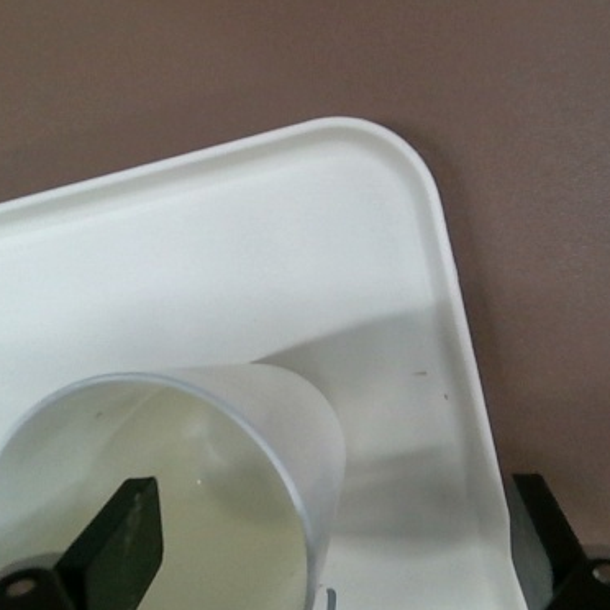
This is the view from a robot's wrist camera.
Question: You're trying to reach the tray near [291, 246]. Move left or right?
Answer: Left.

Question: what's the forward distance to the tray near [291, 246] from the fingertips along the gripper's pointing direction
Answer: ~5.5 centimetres.

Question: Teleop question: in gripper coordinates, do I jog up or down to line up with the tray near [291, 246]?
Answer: Up.

